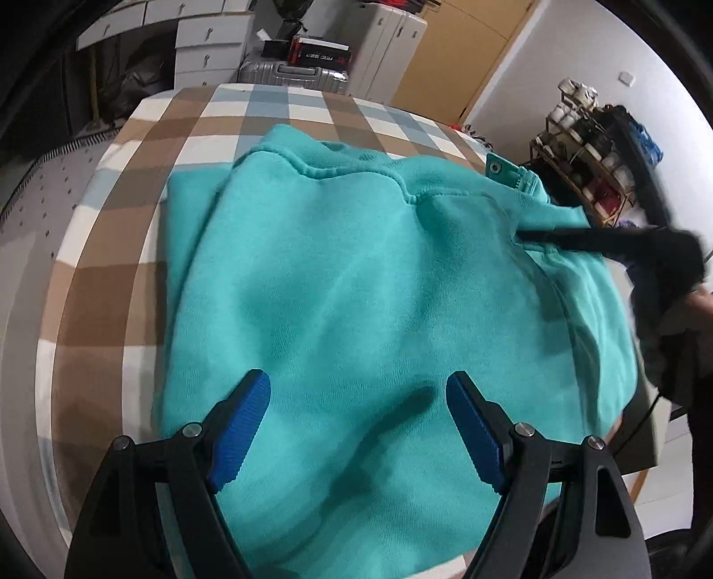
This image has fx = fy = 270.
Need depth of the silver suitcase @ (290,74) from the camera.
80.3 cm.
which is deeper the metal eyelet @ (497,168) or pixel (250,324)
The metal eyelet @ (497,168).
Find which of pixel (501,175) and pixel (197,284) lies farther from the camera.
Pixel (501,175).
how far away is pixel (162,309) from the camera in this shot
14.4 cm.
